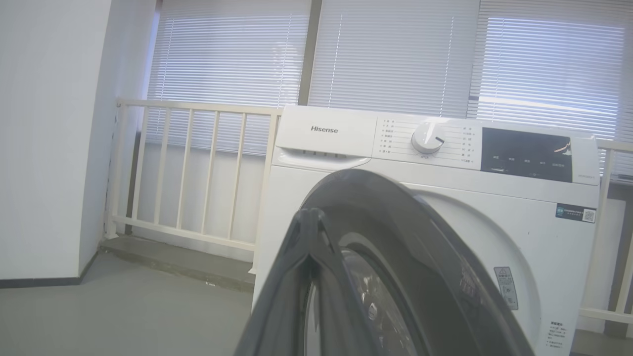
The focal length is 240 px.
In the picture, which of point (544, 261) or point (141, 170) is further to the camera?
point (141, 170)

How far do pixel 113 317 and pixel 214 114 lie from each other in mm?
1021

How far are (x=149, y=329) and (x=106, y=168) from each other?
91.8 centimetres

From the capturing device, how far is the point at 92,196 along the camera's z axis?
1183mm

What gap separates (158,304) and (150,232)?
659mm

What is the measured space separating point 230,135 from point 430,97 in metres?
1.061

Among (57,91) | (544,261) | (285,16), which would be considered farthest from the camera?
(285,16)

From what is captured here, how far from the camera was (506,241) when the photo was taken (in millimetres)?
396

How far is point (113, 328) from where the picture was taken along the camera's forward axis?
0.872 meters

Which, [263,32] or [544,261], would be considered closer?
[544,261]

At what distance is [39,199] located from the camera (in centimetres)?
101.8

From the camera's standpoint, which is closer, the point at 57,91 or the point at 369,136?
the point at 369,136

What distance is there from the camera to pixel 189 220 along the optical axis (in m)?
1.435

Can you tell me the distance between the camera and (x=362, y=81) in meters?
1.241

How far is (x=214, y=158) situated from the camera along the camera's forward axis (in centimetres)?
139.8

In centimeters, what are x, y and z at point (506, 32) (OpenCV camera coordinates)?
(91.9, -68.4, 110.8)

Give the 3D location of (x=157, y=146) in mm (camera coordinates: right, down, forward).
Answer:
(-928, -173, 1437)

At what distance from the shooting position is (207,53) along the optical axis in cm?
143.1

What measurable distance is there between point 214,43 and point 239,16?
0.707ft

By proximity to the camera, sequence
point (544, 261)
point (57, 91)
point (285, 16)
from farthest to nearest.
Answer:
point (285, 16)
point (57, 91)
point (544, 261)

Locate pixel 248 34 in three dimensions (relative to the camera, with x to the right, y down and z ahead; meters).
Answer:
(-0.368, -0.805, 1.378)

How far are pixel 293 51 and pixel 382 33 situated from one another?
0.475 m

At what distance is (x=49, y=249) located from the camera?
1.046 meters
